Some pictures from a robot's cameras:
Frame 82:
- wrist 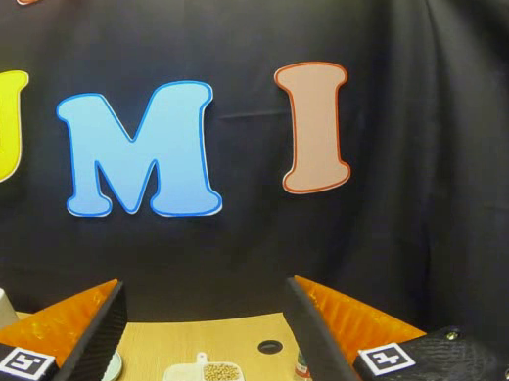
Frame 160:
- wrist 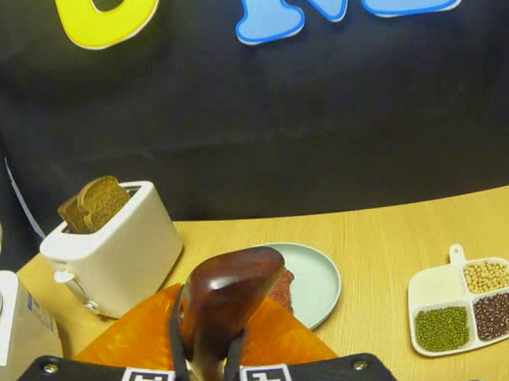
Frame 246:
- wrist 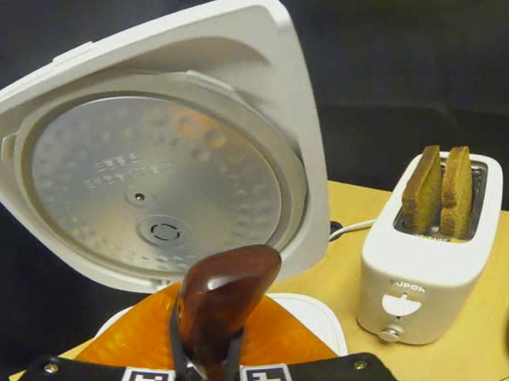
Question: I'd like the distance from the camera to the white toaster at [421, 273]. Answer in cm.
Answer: Maybe 22.6 centimeters.

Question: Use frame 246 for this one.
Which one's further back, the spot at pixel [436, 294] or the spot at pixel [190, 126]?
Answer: the spot at pixel [436, 294]

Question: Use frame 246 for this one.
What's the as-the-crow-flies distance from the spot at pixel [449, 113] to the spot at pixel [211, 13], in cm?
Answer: About 42.8 centimeters apart.

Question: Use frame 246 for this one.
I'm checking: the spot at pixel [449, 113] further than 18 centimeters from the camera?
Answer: yep

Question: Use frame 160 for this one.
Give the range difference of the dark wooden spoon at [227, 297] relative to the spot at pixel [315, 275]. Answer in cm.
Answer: Approximately -33.9 centimeters.

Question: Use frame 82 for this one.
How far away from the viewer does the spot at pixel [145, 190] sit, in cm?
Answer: It's about 60.4 centimeters away.

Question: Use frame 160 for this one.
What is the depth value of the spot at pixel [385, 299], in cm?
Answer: 35.8 centimeters from the camera.

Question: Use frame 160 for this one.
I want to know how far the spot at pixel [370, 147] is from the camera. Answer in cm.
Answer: Somewhere near 45.6 centimeters.

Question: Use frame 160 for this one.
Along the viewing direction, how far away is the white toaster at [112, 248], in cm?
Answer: It's roughly 37.8 centimeters from the lens.

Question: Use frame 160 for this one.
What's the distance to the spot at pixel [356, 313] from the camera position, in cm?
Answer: I'd say 35.4 centimeters.

